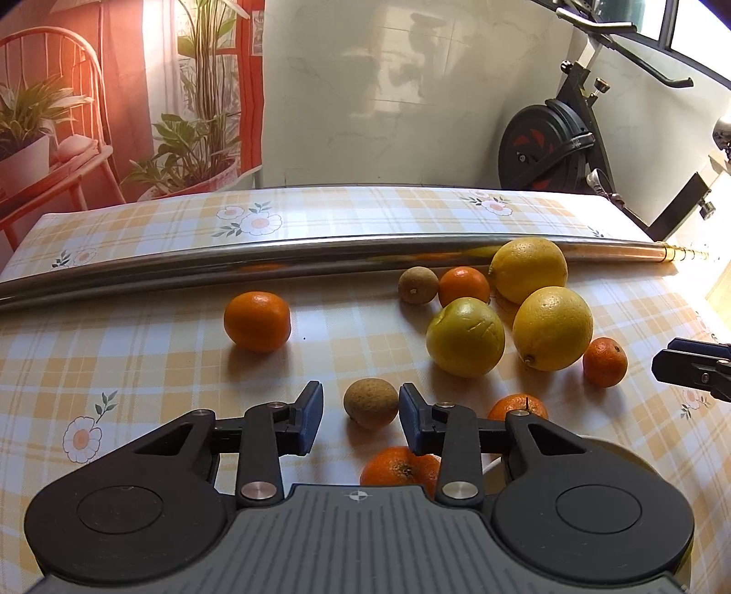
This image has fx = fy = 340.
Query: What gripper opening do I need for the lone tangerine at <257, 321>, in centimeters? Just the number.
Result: 4.0
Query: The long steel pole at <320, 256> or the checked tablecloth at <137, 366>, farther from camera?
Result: long steel pole
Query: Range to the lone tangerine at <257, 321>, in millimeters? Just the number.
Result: 185
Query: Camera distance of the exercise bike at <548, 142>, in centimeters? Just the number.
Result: 97.9
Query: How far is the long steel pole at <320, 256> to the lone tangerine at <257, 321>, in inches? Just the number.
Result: 3.0
